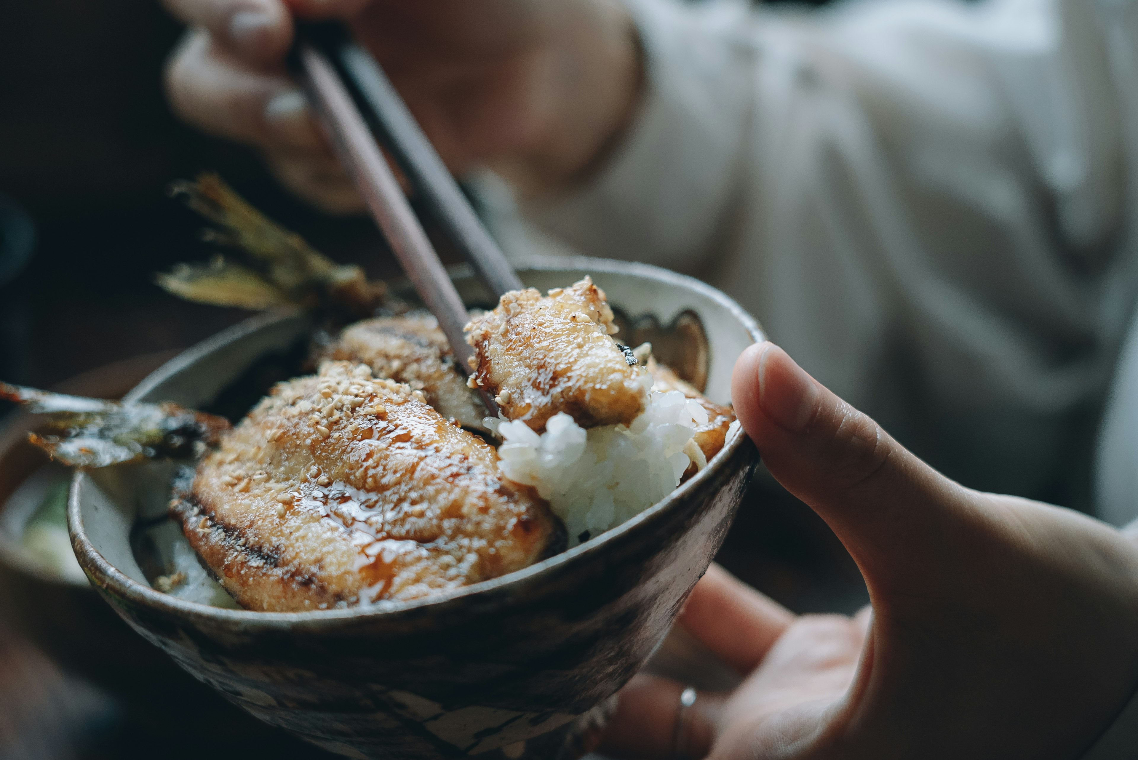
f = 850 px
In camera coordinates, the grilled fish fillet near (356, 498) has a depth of 16 cm.
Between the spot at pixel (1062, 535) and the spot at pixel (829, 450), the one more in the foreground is the spot at pixel (829, 450).
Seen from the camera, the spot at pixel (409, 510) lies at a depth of 16 cm.
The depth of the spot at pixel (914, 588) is 19 cm.
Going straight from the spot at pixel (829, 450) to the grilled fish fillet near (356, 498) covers 9 cm.
